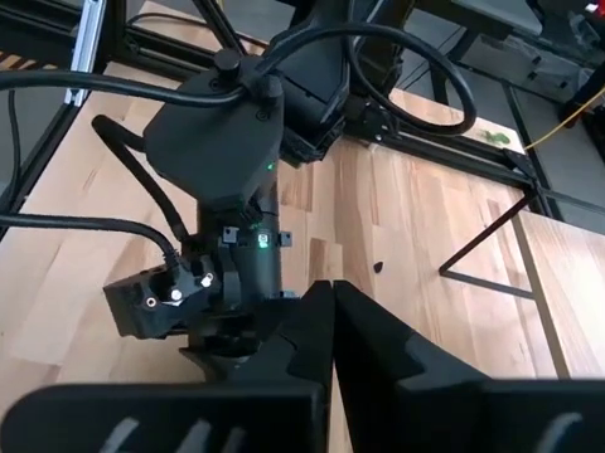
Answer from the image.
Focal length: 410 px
depth from camera for the spot at pixel (497, 73)
Give it in inches. Number only.

119.1

Quick check: how far is the spot at pixel (232, 308) from the spot at pixel (490, 290) in inches? Number only.

18.4

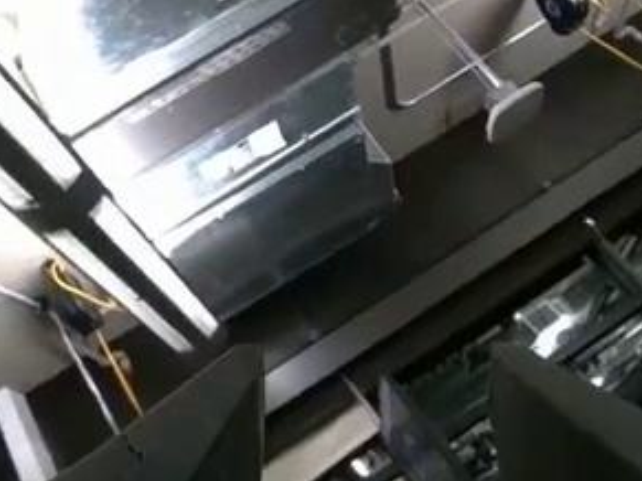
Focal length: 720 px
depth from camera for the spot at pixel (323, 464)
Give it in inches. Number only.

156.0

Quick check: how far is the spot at pixel (243, 120) from the spot at pixel (420, 226) in inches? Number only.

69.5

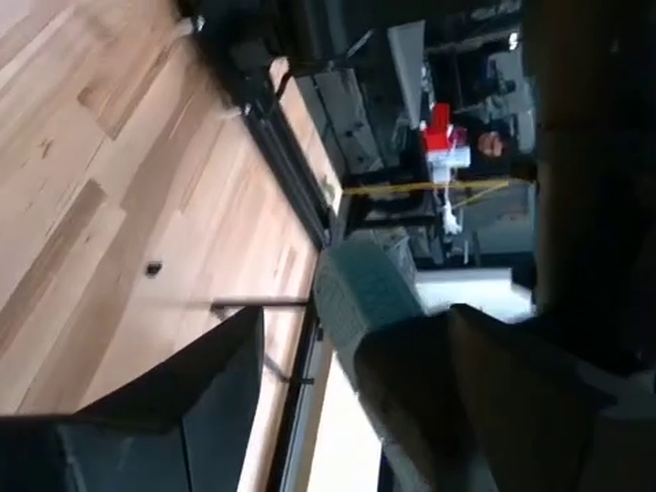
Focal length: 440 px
depth from camera for the spot at pixel (477, 107)
Give it in inches. Number only.

144.6

Quick check: how far is the spot at pixel (248, 231) from the spot at pixel (446, 375) in inches? Number only.

17.8

